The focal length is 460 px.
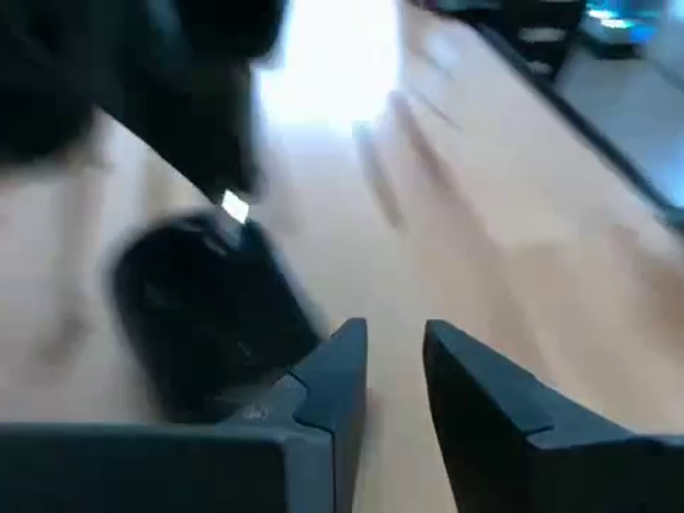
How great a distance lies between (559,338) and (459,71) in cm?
22.7

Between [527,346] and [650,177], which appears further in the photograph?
[650,177]

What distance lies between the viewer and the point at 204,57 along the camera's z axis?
0.335 feet

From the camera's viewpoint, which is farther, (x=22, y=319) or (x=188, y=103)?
(x=22, y=319)

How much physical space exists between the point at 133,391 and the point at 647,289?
21.2cm

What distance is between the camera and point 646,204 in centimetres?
23.5

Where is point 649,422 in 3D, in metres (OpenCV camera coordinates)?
(0.107, 0.058, 0.156)

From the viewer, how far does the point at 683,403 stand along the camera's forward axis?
16.0cm

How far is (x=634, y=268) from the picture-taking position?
205 millimetres

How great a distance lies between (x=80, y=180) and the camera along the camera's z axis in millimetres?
239

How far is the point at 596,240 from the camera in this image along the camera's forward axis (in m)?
0.217

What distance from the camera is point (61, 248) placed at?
0.207m

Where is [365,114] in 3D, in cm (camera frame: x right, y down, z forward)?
(1.5, -8.9, 29.0)

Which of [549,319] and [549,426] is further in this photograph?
[549,319]

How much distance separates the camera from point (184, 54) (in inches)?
4.06

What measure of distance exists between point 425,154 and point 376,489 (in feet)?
0.592

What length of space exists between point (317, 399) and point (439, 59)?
1.106 ft

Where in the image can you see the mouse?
[213,321]
